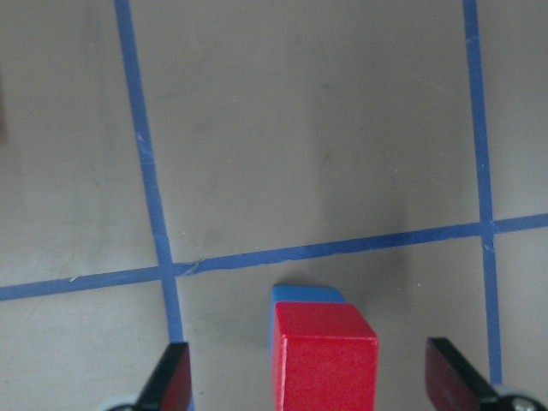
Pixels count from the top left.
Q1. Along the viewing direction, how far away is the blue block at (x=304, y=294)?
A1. roughly 27.0 centimeters

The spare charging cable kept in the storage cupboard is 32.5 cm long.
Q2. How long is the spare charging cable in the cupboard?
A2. The spare charging cable is 32.5 cm long.

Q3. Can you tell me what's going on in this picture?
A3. A red block sits over a blue one on a gray surface marked with blue lines, with dark gripper fingers showing at the bottom edge.

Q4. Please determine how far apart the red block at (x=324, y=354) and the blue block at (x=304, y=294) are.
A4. roughly 7.6 centimeters

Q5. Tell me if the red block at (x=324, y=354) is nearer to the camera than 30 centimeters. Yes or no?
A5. yes

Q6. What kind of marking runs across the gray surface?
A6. Blue crossing lines, like a grid

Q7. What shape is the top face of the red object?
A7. Roughly rectangular

